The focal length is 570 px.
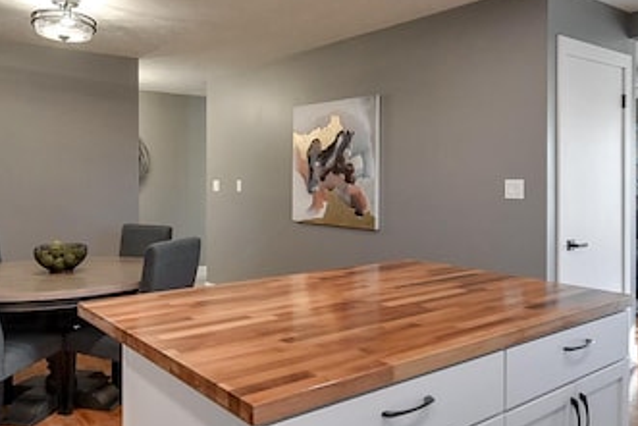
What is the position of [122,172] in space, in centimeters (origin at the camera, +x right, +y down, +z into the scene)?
(-175, -37, 497)

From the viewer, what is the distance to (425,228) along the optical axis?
3.96 metres

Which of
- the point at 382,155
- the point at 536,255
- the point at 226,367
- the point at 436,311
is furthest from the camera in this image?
the point at 382,155

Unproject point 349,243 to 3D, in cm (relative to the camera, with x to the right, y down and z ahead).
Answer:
(24, 23, 459)

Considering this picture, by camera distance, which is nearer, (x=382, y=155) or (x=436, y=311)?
(x=436, y=311)

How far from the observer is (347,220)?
454 centimetres

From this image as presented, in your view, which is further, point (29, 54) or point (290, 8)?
point (29, 54)

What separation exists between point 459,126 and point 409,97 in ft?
1.61

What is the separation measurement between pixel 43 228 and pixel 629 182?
4.37 m

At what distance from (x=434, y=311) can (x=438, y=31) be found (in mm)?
2614

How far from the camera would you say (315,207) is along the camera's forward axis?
4.83 metres

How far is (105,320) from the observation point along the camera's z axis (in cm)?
155

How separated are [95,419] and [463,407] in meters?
2.33

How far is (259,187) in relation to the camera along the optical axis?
18.2ft

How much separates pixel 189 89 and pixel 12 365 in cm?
468

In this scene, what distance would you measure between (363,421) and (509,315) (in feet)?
2.22

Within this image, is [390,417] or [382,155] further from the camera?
[382,155]

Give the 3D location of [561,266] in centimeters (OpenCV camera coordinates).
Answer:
(139, 30, 338)

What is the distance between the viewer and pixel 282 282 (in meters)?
2.09

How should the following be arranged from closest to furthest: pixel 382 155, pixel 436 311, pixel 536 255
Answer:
pixel 436 311, pixel 536 255, pixel 382 155

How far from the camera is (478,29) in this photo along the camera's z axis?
11.6ft

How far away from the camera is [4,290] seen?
9.07 ft

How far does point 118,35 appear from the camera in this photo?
415 cm
